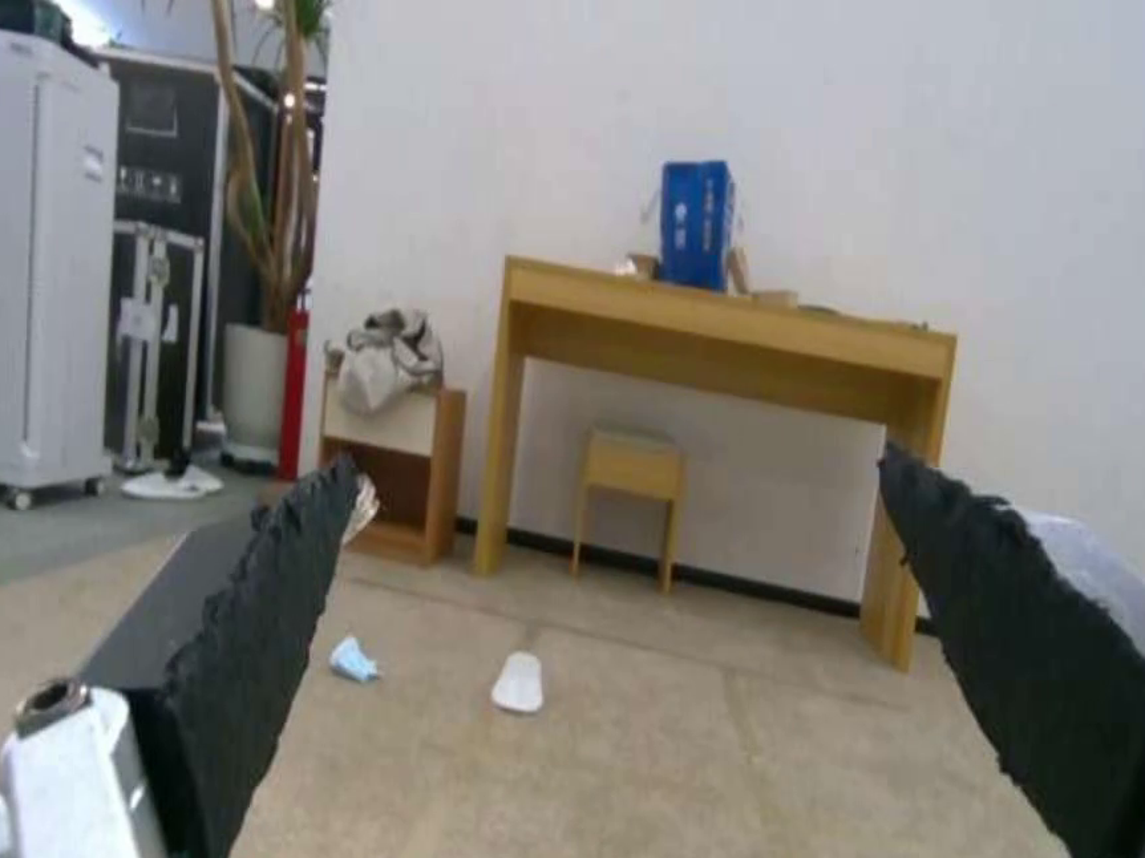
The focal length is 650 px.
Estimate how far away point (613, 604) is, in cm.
206.6
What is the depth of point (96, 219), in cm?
209.4
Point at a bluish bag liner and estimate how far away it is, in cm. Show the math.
Pixel: (699, 194)
Opposite edges: (660, 225), (731, 225)
Size in pixels = 731 − 660 = 71 px
Real size ≈ 21.7 cm
Distance = focal length × real size ÷ size in pixels = 650 × 21.7 ÷ 71 = 198.7 cm
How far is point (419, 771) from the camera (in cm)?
108.8
